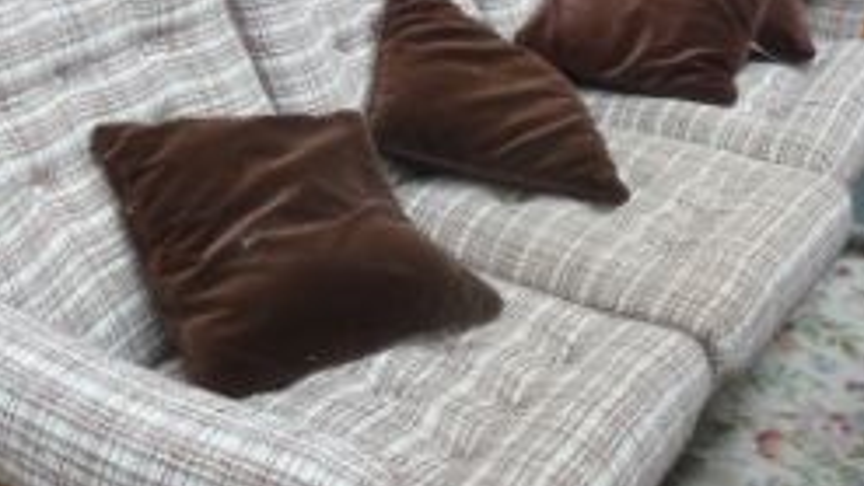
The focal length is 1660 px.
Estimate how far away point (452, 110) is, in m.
1.896
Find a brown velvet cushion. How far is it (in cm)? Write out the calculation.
Position in the image: (278, 246)
Edges: (96, 155), (480, 323)
Size in the image = sqrt((480 - 96)^2 + (323 - 155)^2) = 419 px
Real size ≈ 39.9 cm
Depth = focal length * real size / size in the image = 1660 * 39.9 / 419 = 158.1 cm
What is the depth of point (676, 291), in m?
1.714
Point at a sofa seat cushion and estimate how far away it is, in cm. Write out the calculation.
Position in the image: (659, 239)
Edges: (407, 211), (837, 253)
Size in the image = sqrt((837 - 407)^2 + (253 - 211)^2) = 432 px
Real size ≈ 47.3 cm
Depth = focal length * real size / size in the image = 1660 * 47.3 / 432 = 181.8 cm
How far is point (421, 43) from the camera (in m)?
1.931
